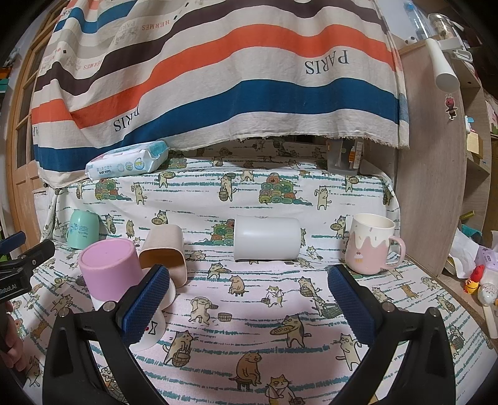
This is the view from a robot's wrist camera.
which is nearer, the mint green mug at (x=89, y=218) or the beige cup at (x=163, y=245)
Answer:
Comparing how far the mint green mug at (x=89, y=218) and the beige cup at (x=163, y=245) are from the camera, the nearer is the beige cup.
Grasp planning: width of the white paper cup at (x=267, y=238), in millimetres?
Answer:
From the image, the width of the white paper cup at (x=267, y=238) is estimated at 72 millimetres.
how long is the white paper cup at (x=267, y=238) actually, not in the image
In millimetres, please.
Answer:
The object referred to as the white paper cup at (x=267, y=238) is roughly 109 millimetres long.
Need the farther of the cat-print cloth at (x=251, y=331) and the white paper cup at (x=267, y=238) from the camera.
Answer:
Comparing the white paper cup at (x=267, y=238) and the cat-print cloth at (x=251, y=331), the more distant object is the white paper cup.
